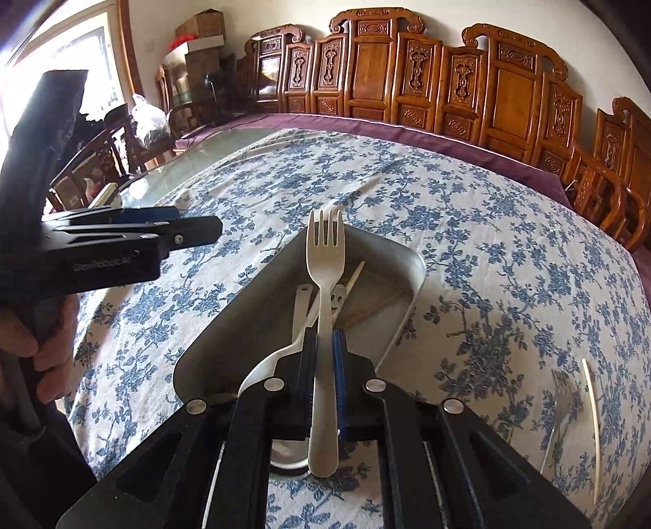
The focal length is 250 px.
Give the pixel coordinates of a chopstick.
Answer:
(596, 425)

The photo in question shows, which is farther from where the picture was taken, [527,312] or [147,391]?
[527,312]

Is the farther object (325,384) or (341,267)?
(341,267)

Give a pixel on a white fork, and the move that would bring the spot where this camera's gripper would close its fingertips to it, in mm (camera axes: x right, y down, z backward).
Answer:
[325, 260], offset (0, -46, -27)

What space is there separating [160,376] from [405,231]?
0.33 m

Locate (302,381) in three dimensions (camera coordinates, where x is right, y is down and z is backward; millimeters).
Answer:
(-8, 37, -81)

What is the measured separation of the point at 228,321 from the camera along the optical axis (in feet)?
0.62

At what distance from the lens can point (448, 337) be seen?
0.689 feet

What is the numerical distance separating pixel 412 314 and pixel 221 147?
26.97 inches

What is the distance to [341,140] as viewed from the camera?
21.61 inches

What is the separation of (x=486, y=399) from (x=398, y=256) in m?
0.16

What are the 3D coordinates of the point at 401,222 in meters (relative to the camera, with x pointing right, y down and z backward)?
(0.105, -0.071, -0.324)

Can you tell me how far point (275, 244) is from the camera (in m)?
0.31

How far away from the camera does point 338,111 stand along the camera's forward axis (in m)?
1.15

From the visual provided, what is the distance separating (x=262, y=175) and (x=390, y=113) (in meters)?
0.93

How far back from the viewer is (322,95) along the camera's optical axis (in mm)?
1136

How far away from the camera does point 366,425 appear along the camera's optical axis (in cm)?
6.5

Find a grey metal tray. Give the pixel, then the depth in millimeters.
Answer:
[410, 260], 216 millimeters

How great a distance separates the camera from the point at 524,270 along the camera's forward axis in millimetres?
252

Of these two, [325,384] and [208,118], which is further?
[208,118]
